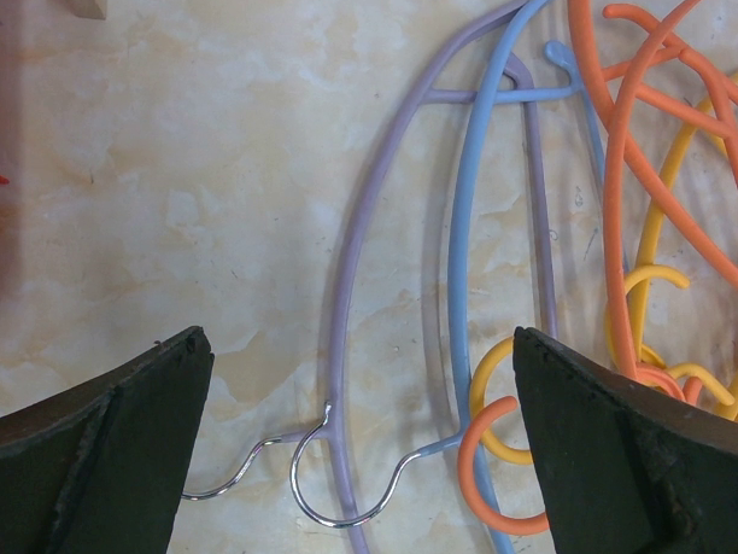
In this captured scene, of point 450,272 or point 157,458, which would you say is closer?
point 157,458

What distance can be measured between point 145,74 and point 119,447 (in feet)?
0.64

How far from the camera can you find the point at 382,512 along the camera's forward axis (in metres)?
0.25

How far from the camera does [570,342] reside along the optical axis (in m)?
0.27

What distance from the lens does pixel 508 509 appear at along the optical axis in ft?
0.85

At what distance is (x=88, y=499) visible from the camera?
8.2 centimetres

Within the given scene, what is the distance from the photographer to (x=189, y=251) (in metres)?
0.23

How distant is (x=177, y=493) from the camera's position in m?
0.12

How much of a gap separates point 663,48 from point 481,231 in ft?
0.44

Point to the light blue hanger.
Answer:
(461,227)

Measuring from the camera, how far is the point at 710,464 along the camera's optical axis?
6.6 cm

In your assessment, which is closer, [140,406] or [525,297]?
[140,406]

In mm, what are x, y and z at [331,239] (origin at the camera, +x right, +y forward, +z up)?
(-18, 248, 18)

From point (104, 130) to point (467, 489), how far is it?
0.22 m

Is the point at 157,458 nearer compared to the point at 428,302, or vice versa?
the point at 157,458

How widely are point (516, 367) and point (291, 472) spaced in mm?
119

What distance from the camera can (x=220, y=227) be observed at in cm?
23.7

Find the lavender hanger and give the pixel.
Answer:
[347, 261]

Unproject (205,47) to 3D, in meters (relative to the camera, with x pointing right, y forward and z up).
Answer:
(-0.076, 0.240, 0.107)
